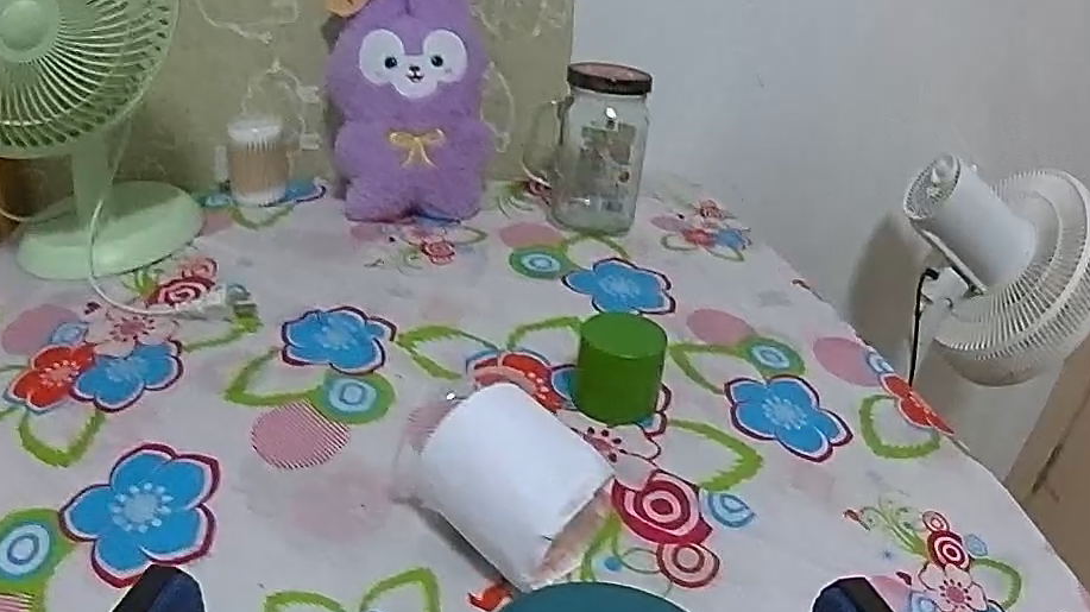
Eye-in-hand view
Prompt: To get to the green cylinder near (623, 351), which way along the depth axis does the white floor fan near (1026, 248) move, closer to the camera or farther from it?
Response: closer

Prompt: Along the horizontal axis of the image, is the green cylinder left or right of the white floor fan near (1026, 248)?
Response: left

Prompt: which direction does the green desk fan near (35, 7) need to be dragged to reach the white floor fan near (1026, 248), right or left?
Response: right

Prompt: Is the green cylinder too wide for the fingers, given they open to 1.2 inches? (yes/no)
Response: Yes.

